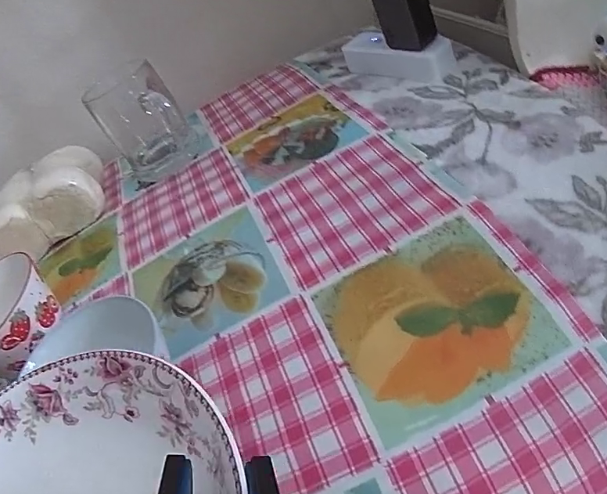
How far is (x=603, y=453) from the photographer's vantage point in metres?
0.176

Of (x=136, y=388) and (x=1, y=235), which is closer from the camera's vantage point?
(x=136, y=388)

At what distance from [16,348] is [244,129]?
12.51 inches

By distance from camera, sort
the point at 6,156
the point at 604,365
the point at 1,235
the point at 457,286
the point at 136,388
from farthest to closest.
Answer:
the point at 6,156 → the point at 1,235 → the point at 457,286 → the point at 604,365 → the point at 136,388

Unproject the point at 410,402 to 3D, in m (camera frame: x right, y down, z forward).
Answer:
(0.056, 0.075, 0.231)

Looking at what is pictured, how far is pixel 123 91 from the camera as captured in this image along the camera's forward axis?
428mm

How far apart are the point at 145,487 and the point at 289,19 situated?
23.84 inches

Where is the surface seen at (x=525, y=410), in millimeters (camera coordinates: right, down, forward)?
(111, 72, 207)

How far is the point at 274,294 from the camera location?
0.315 metres

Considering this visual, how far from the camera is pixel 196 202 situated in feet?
1.405

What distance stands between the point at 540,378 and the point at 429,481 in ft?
0.251

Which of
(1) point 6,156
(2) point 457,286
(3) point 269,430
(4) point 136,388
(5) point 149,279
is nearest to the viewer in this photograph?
(4) point 136,388

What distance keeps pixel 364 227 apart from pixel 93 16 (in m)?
0.449

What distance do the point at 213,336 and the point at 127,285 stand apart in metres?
0.120

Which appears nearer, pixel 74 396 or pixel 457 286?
pixel 74 396

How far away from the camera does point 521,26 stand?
14.98 inches

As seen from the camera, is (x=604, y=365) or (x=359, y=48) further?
(x=359, y=48)

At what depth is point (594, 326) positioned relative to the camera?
223 mm

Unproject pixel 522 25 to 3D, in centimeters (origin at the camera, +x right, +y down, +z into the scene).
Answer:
(20.8, -21.0, 37.9)

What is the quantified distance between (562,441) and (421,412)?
0.074m

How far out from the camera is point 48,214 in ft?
1.510

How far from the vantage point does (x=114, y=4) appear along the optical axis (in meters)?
0.522

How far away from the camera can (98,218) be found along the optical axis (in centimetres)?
49.3
